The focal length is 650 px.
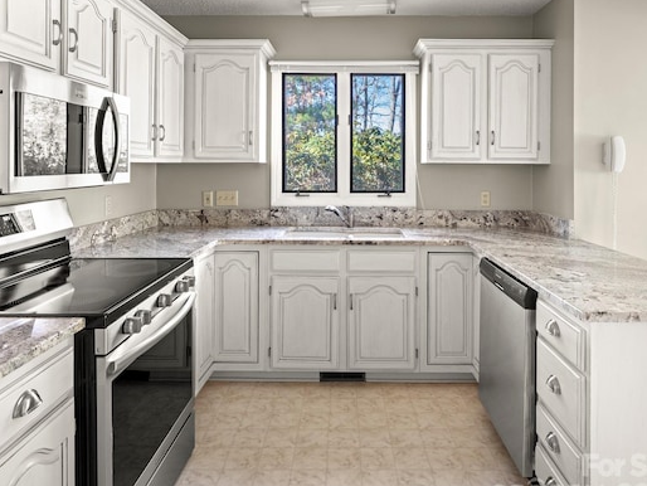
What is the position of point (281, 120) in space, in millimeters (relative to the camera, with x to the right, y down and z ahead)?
(-294, -854, 4481)

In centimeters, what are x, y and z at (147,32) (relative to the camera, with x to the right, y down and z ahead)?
(-94, -113, 342)

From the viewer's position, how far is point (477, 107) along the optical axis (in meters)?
4.13

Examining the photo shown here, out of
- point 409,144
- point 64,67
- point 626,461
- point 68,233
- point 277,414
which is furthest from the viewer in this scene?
point 409,144

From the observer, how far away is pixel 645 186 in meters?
3.75

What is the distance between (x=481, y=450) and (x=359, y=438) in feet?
1.86

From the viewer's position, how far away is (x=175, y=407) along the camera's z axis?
8.27 feet

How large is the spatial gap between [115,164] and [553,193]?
2.71 meters

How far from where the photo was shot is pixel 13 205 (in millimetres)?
2423

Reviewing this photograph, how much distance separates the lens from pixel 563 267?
280cm

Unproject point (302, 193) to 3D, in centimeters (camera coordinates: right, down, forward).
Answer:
(-15, -35, 452)

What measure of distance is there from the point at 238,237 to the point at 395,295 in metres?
1.00

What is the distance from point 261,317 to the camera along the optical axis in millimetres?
3885

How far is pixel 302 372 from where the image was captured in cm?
395

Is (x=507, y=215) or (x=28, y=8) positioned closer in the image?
(x=28, y=8)

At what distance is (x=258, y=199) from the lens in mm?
4539

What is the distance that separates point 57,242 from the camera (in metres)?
2.76

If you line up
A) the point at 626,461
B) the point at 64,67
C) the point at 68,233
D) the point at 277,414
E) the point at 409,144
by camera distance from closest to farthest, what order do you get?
the point at 626,461 < the point at 64,67 < the point at 68,233 < the point at 277,414 < the point at 409,144

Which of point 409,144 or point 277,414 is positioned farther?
point 409,144

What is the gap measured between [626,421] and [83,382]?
159cm

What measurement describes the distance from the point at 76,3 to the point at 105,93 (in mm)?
377

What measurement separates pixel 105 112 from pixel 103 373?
116cm

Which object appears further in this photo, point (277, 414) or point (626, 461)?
point (277, 414)
